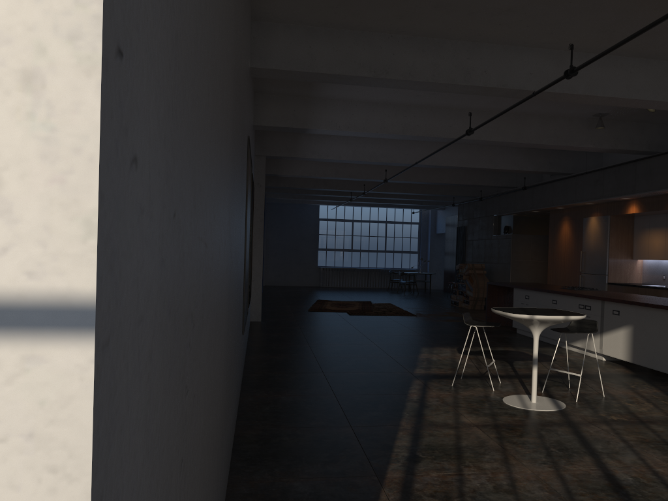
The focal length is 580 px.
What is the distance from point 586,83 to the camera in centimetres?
692

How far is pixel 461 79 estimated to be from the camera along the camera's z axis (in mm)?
6653

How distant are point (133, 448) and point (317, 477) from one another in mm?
3234

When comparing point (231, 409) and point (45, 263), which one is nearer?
point (45, 263)

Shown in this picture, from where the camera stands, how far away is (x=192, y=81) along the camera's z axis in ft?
4.32

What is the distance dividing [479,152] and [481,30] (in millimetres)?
6579

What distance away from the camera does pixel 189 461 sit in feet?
4.87

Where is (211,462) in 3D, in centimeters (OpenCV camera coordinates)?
(-57, 77, 223)

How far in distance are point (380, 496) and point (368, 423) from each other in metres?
1.52

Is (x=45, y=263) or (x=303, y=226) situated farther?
(x=303, y=226)

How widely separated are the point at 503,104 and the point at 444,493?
7.20 metres

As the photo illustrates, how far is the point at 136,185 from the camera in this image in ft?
2.51

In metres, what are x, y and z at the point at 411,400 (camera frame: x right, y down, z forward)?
(0.55, 1.40, 5.92)

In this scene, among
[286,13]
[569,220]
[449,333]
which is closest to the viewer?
[286,13]

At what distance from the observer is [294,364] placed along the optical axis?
7619 millimetres

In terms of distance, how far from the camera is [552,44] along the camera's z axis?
666 cm

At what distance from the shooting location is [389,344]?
9.52 metres

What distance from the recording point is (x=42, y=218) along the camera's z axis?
1.90 feet

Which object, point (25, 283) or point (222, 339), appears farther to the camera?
point (222, 339)

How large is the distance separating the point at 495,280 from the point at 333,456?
13.0 m

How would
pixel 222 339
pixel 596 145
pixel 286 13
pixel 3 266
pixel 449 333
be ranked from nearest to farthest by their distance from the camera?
pixel 3 266 < pixel 222 339 < pixel 286 13 < pixel 596 145 < pixel 449 333

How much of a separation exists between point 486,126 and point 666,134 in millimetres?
3384

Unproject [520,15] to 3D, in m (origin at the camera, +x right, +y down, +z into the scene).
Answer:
(1.65, -2.53, 5.92)
